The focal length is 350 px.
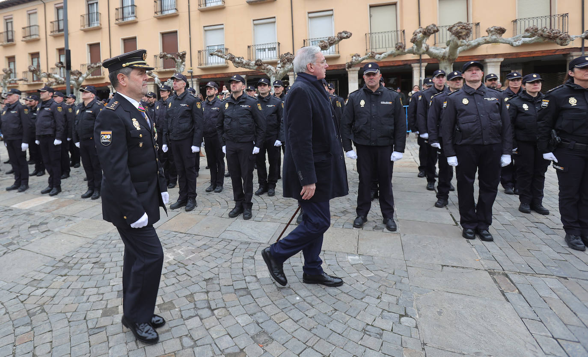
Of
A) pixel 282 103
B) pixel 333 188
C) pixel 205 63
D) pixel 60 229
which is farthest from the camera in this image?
pixel 205 63

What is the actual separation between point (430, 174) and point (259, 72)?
17344 mm

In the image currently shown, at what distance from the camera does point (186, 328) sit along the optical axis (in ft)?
8.77

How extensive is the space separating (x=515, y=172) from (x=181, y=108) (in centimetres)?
616

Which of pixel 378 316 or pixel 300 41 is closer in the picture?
pixel 378 316

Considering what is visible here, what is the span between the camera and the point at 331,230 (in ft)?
15.5

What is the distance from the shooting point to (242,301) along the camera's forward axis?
9.90 ft

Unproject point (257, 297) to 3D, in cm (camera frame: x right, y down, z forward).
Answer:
(-32, 104, 308)

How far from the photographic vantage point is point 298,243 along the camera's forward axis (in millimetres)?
3131

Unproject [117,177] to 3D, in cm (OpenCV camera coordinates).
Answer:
(-117, -1, 232)

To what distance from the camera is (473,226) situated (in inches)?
176

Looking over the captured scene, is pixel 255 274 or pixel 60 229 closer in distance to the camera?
pixel 255 274

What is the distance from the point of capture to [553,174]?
792 cm

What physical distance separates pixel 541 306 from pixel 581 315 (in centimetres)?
26

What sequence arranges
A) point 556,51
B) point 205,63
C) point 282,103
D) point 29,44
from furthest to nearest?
1. point 29,44
2. point 205,63
3. point 556,51
4. point 282,103

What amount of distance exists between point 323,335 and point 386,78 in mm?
22414

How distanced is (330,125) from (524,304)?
2192mm

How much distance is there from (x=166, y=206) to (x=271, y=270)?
145 inches

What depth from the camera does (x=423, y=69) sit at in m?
20.3

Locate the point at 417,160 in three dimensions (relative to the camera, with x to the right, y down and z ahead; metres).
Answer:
(3.55, -0.50, 10.09)

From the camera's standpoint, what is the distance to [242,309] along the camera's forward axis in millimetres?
2889

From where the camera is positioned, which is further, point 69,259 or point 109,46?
point 109,46

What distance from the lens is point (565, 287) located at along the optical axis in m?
3.18
